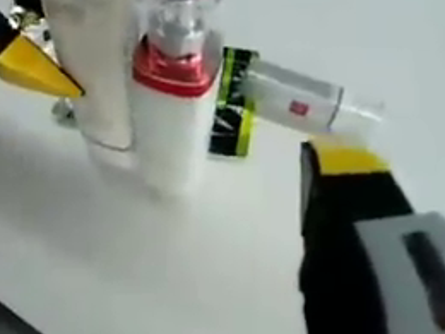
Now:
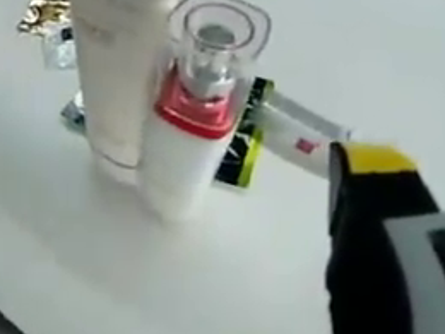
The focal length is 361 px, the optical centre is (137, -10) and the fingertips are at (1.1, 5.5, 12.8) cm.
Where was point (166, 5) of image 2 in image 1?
out of view
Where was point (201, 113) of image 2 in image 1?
[178, 72]
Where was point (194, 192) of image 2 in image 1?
[189, 165]
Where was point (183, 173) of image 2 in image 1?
[173, 141]
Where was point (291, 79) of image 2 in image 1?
[277, 52]
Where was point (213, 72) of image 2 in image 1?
[181, 27]
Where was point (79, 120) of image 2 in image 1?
[70, 115]
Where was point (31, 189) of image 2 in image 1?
[31, 189]
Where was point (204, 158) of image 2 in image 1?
[191, 122]
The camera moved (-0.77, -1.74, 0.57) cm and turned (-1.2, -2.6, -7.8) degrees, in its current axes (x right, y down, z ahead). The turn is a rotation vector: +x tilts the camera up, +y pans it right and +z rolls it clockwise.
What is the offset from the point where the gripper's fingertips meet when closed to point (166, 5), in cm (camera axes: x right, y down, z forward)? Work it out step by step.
Match in image 1: out of view, so can't triangulate
Depth by eye ~ 14.1 cm
Right of the camera = (x - centre x) * depth / focal length = (166 - 137) * 14.1 / 361 = 1.1 cm
Down from the camera = (y - centre y) * depth / focal length = (5 - (-10)) * 14.1 / 361 = 0.6 cm
Offset = (right, down, depth) - fingertips = (1.1, 0.6, 14.1) - (1.1, 5.5, 12.8) = (0.0, -4.9, 1.3) cm
Is that point where the fingertips would close? no
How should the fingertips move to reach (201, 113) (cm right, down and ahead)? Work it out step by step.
Match in image 1: (178, 72)
Lens distortion: too large to triangulate
Depth by eye ~ 14.2 cm
Right of the camera ~ 2.7 cm
Down from the camera ~ 5.1 cm
Offset = (right, down, depth) - fingertips = (2.7, 5.1, 14.2) - (1.1, 5.5, 12.8) = (1.6, -0.4, 1.4) cm
Is that point where the fingertips would close? maybe
